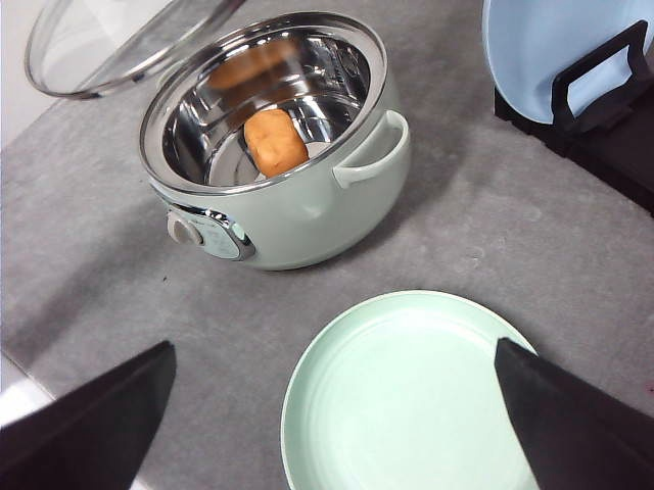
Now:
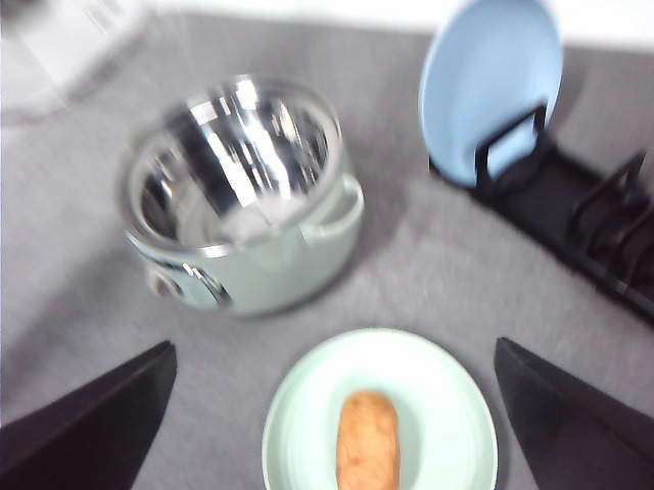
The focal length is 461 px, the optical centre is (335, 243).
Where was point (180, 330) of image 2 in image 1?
[206, 282]
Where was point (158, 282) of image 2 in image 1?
[177, 225]
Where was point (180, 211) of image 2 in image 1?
[209, 154]
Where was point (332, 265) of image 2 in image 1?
[371, 215]
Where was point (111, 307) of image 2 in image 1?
[142, 259]
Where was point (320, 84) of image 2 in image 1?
[373, 25]
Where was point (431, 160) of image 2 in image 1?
[497, 100]
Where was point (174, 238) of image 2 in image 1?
[201, 181]
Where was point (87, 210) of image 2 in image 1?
[127, 162]
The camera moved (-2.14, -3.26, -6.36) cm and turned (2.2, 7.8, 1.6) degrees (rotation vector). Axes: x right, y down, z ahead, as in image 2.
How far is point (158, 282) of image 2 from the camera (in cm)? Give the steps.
Match in image 1: (177, 225)
Lens distortion: small
With the camera's turn undone = (177, 225) rotated by (-2.2, -7.8, -1.6) degrees = (103, 248)
Disparity in x = 103 - 158 = -55 px
Pixels from centre = 103 - 335 = -232 px
Depth = (focal length * move right - pixels from centre * move ahead) / disparity = (461 * (-2.14) - (-232) * (-6.36)) / (-55) = (-986.54 - 1475.52) / (-55) = -2462.06 / (-55) = 44.8 cm
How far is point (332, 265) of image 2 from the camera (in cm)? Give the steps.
Match in image 1: (371, 215)
Lens distortion: small
With the camera's turn undone = (371, 215) rotated by (-2.2, -7.8, -1.6) degrees = (308, 233)
Disparity in y = 233 - 265 = -32 px
Pixels from centre = 233 - 243 = -10 px
Depth = (focal length * move down - pixels from centre * move ahead) / disparity = (461 * (-3.26) - (-10) * (-6.36)) / (-32) = (-1502.86 - 63.6) / (-32) = -1566.46 / (-32) = 49.0 cm
